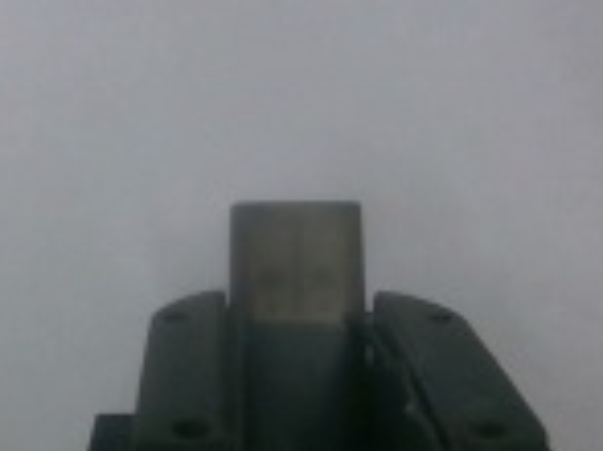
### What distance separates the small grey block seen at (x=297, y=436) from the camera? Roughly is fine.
9 cm

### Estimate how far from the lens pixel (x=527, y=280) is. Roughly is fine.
15 cm

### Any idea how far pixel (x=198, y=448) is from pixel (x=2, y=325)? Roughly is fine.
9 cm

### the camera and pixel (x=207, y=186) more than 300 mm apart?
no

